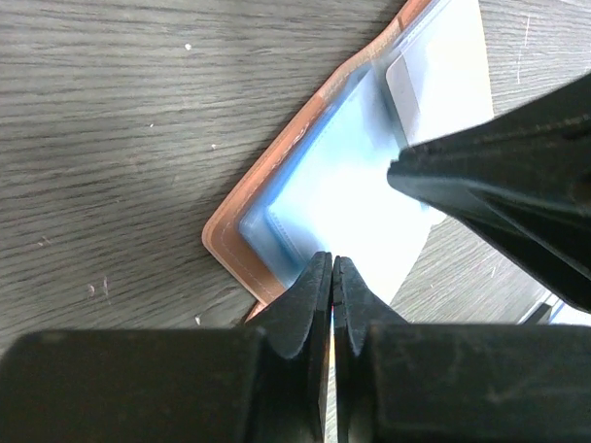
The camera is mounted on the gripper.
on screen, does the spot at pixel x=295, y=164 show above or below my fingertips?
Above

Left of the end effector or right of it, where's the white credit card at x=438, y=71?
Right

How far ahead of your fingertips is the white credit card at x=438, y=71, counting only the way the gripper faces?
0.079 metres

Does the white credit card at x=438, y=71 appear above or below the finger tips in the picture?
Above

